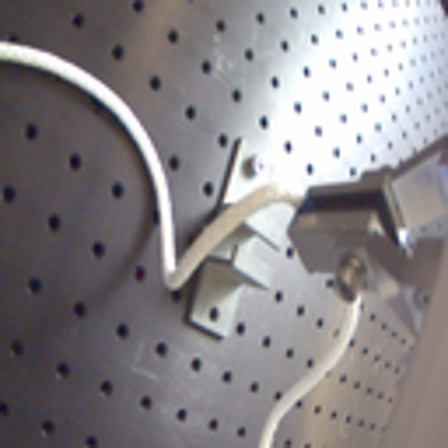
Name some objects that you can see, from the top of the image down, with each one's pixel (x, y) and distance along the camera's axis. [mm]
- white cable: [50, 64]; 153 mm
- gray metal bracket: [222, 281]; 216 mm

